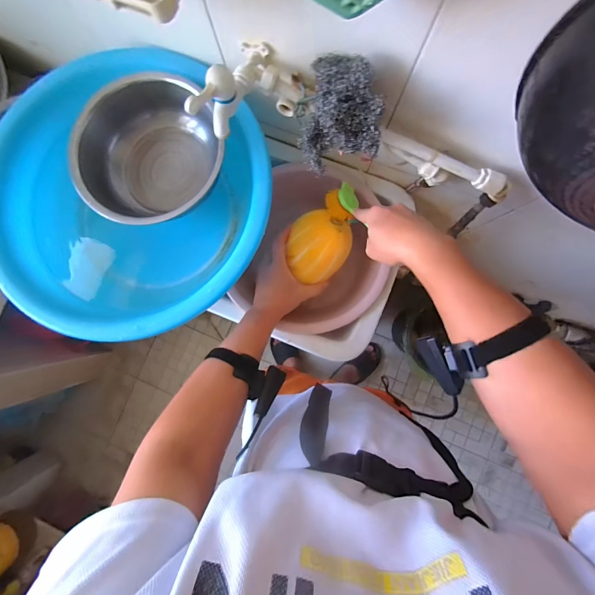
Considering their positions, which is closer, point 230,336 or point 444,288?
point 444,288

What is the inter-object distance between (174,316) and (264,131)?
353mm

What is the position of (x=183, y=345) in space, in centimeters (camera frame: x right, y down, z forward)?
(-52.0, 20.9, 137.3)

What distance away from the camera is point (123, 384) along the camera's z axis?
134.8 cm

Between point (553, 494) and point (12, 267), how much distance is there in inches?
26.81

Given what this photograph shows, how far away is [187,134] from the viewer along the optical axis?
0.444 metres

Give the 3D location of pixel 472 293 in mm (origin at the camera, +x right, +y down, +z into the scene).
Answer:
(177, -6, 316)

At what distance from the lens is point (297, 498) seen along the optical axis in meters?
0.244

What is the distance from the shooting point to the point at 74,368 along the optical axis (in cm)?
123.5

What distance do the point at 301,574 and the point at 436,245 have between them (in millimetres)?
300

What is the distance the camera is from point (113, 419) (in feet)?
4.412

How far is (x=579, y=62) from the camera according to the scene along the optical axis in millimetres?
205

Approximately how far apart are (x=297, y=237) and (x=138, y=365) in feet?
3.895

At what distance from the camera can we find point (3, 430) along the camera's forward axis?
41.21 inches

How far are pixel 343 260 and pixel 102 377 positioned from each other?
1.309 metres

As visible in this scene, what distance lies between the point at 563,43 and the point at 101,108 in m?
0.506

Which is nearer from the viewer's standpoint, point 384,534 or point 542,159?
point 384,534

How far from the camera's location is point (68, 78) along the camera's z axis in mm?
433

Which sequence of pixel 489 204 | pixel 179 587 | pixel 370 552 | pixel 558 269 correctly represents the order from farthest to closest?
pixel 558 269 > pixel 489 204 > pixel 370 552 > pixel 179 587

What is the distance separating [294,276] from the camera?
51.1 centimetres

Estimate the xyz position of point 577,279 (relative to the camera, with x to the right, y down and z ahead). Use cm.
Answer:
(111.6, -8.2, 124.9)

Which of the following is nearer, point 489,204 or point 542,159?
point 542,159

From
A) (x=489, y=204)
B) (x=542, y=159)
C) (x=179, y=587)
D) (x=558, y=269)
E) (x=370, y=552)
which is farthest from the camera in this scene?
(x=558, y=269)
